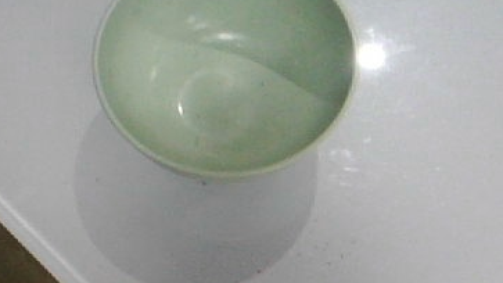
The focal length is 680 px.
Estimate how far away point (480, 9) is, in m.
0.427
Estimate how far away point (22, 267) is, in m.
1.079
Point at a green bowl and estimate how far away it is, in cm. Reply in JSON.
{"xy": [223, 60], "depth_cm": 41.2}
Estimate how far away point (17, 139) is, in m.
0.394
